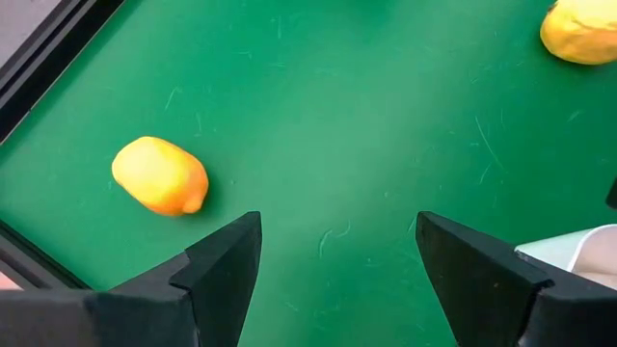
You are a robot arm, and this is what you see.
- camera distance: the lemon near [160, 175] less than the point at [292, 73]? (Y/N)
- Y.
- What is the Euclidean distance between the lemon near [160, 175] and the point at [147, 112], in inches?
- The lemon near [160, 175] and the point at [147, 112] sit about 3.7 in from each other.
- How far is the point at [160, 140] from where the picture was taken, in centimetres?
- Relative to the camera, the point at [160, 140] sits at a depth of 23.2 cm.
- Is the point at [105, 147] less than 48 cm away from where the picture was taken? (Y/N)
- Y.
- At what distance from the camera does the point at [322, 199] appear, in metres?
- Looking through the camera, the point at [322, 199] is about 0.255 m away.
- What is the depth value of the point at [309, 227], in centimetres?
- The estimated depth of the point at [309, 227] from the camera is 25.0 cm.
